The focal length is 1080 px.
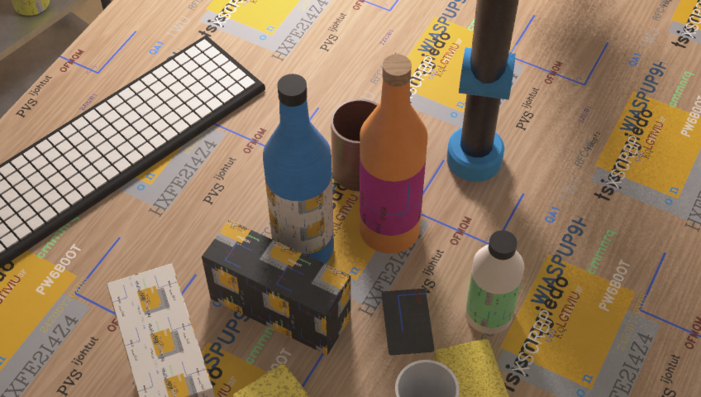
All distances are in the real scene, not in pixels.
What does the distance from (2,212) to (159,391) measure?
46.0 cm

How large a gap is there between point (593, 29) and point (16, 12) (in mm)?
1221

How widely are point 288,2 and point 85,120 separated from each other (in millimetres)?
355

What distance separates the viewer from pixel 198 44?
1525 millimetres

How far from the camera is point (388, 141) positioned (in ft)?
3.860

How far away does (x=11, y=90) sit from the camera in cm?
232.5

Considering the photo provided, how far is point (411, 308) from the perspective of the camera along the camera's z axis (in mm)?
1293

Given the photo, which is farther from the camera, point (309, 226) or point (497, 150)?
point (497, 150)

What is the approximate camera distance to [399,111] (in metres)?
1.154

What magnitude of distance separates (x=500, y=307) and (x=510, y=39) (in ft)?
0.984

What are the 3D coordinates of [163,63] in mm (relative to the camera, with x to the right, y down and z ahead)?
(-261, -189, 1508)

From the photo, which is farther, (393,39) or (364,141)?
(393,39)

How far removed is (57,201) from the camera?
1371 millimetres

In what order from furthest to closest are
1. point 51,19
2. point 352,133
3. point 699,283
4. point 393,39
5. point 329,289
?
point 51,19, point 393,39, point 352,133, point 699,283, point 329,289

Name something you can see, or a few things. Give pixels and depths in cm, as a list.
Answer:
- card [407, 322]: 128.2 cm
- bottle [299, 176]: 117.0 cm

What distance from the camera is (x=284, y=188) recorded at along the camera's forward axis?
1.186 metres

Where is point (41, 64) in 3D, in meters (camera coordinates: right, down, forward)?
(-0.676, -0.292, 2.368)

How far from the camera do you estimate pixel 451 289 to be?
1.310m
